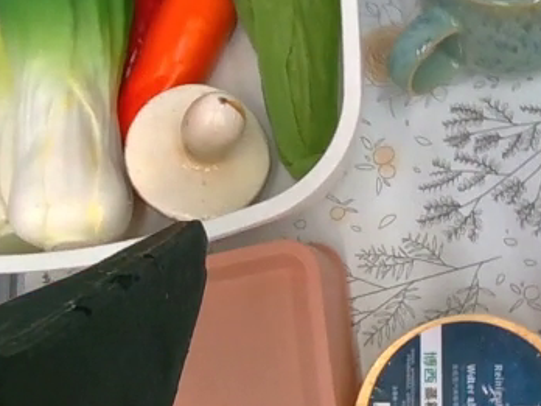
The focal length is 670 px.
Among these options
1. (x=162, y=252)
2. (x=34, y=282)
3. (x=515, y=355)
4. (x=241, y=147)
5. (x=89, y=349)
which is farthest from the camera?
(x=34, y=282)

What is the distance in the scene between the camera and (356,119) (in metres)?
0.308

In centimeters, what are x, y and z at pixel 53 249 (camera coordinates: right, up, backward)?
(-10.4, -2.2, -36.1)

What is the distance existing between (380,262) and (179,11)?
18.9cm

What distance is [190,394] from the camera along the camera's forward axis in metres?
0.374

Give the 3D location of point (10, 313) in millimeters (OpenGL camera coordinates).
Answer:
(-35, -15, -102)

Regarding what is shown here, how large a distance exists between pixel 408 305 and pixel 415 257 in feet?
0.086

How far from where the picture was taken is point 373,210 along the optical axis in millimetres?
378

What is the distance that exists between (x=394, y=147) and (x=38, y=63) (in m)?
0.199

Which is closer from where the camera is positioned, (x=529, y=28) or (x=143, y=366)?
(x=143, y=366)

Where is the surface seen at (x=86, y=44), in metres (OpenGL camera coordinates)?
(-0.099, 0.088, -0.391)

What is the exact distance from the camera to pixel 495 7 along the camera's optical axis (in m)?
0.293

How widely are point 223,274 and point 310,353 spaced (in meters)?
0.063

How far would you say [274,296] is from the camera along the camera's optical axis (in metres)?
0.369

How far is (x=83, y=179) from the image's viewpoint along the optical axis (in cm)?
36.5

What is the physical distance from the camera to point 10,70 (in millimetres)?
439

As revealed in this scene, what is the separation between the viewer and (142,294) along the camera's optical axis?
0.122 meters

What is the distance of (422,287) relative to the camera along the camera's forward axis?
357 mm

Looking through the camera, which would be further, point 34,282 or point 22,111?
point 34,282

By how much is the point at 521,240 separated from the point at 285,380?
144mm

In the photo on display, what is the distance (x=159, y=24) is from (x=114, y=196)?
112 millimetres

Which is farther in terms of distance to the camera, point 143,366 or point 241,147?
point 241,147

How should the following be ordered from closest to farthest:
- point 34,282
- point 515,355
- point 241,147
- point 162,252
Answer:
point 162,252 → point 515,355 → point 241,147 → point 34,282
